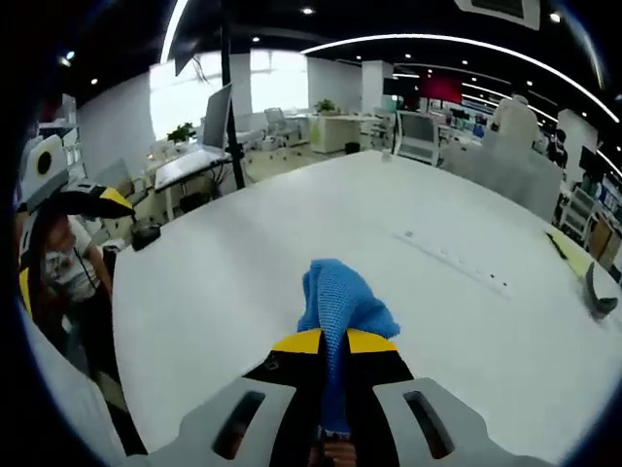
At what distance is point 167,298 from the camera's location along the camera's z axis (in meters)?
0.270

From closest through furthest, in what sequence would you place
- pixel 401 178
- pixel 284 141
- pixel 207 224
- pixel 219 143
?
1. pixel 207 224
2. pixel 219 143
3. pixel 401 178
4. pixel 284 141

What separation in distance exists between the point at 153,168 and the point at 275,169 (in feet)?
6.549

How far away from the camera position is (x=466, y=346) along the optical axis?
20.1 centimetres

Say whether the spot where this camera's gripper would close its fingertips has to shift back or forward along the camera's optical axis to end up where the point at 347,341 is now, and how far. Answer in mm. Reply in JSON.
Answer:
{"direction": "back", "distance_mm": 35}

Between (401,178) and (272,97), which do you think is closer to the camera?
(401,178)

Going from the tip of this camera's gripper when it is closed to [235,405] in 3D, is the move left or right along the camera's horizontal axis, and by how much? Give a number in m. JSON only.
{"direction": "left", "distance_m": 0.040}

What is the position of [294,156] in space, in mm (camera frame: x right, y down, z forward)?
(-536, -1557, 3636)

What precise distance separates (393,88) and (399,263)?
12.497 feet

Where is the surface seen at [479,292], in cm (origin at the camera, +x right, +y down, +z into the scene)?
(26.9, 9.3, 27.0)

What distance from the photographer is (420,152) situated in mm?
1837

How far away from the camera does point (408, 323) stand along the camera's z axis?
245 millimetres

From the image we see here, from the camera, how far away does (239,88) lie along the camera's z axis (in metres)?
3.436

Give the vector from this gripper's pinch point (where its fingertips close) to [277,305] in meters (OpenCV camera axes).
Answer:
(-0.076, 0.039, 0.148)

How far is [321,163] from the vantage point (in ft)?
2.570

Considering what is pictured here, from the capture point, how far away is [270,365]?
68mm

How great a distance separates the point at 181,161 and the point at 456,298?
0.970 meters

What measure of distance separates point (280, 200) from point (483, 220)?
0.575 meters

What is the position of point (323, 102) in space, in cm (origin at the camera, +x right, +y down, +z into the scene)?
(-0.4, -272.1, 346.3)

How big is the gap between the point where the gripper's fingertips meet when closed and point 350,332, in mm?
28

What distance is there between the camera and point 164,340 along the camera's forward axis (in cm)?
20.9

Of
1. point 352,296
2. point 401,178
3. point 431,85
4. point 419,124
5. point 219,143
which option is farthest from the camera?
point 431,85

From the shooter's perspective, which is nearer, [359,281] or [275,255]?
[359,281]

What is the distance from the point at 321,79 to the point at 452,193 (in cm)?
572.3

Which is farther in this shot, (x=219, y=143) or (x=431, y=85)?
(x=431, y=85)

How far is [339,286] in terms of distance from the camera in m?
0.128

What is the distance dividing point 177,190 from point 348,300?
225.6 cm
